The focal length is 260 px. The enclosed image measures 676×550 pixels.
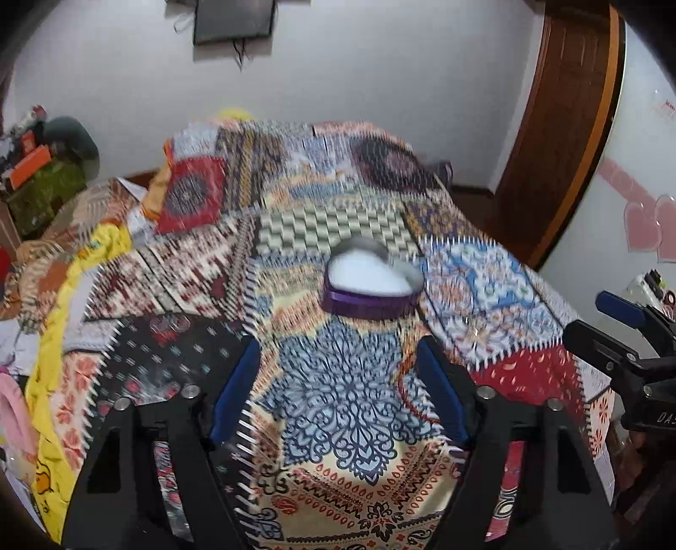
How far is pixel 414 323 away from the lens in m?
0.242

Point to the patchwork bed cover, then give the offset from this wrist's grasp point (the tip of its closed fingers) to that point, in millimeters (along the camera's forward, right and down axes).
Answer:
(338,401), offset (34, -1, 55)

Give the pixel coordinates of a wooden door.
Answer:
(562,126)

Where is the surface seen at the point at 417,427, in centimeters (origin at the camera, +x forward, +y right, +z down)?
(14.7, 5.3, 10.4)

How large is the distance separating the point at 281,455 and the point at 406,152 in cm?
84.0

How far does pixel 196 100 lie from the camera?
3.305 ft

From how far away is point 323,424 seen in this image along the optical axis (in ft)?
0.492

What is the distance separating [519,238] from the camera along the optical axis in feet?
5.491

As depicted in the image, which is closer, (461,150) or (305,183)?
(305,183)

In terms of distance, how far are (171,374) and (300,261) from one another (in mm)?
180

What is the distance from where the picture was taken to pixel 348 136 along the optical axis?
74.1 cm

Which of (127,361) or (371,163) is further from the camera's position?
(371,163)

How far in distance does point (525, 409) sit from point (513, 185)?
2264 millimetres

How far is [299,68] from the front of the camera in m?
1.055

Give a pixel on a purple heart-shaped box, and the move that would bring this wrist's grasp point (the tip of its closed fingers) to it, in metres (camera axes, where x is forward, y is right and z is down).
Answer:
[372, 283], offset (0.117, 0.032, -0.024)

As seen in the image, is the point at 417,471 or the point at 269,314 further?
the point at 269,314

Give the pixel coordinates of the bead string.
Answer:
[407,372]

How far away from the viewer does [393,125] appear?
56.68 inches

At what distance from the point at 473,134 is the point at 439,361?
2.087 metres

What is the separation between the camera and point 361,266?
26.3cm

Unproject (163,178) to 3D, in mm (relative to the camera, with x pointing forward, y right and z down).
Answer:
(524, -454, -242)
